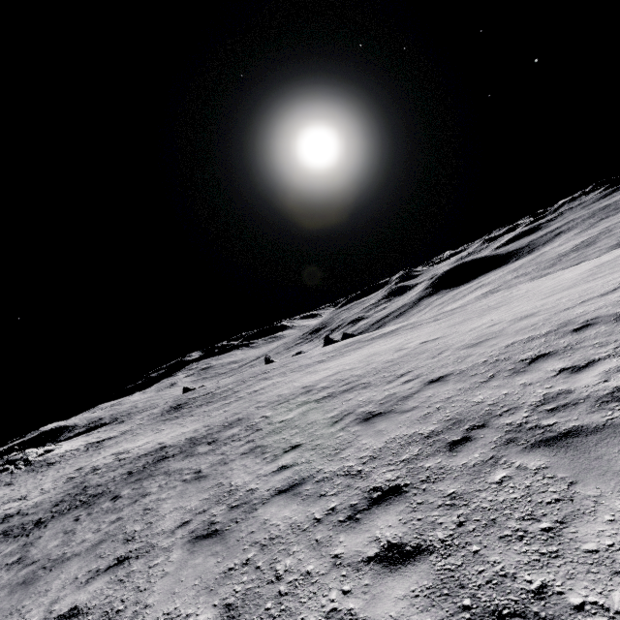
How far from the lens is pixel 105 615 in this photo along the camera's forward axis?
4.62 m

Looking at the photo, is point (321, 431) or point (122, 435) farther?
point (122, 435)

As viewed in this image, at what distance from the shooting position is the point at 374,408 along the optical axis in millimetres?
7875

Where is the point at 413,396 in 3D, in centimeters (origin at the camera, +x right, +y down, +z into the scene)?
(244, 205, 732)

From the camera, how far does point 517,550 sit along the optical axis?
2607 millimetres

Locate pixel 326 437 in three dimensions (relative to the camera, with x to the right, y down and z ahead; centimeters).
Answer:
(41, 309, 753)

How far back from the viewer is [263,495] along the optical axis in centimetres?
605

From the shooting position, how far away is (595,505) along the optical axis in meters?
2.65

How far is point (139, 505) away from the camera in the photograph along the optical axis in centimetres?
926

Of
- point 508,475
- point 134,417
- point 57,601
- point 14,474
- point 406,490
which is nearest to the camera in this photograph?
point 508,475

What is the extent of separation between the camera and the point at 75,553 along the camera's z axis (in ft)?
25.5

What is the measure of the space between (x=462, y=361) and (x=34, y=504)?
23.1 meters

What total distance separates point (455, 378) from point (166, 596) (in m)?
6.53

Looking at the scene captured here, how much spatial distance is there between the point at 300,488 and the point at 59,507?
49.4ft

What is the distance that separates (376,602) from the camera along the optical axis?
9.19 ft

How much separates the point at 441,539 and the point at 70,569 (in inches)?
336

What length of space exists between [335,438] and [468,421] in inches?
124

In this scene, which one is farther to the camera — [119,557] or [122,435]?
[122,435]

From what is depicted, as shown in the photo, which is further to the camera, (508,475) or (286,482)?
(286,482)

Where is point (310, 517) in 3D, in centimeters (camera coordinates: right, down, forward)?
(1, 306, 456)

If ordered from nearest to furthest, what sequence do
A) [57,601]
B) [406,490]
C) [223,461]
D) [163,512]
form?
1. [406,490]
2. [57,601]
3. [163,512]
4. [223,461]

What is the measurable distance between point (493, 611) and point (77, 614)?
6414 mm

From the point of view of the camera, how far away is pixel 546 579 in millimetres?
2285
